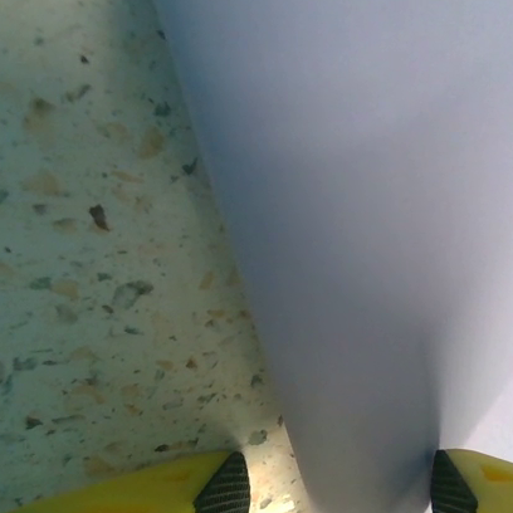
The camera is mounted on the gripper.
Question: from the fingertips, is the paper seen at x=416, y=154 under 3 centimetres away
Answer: no

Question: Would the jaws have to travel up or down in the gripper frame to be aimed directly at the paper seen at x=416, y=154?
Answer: up

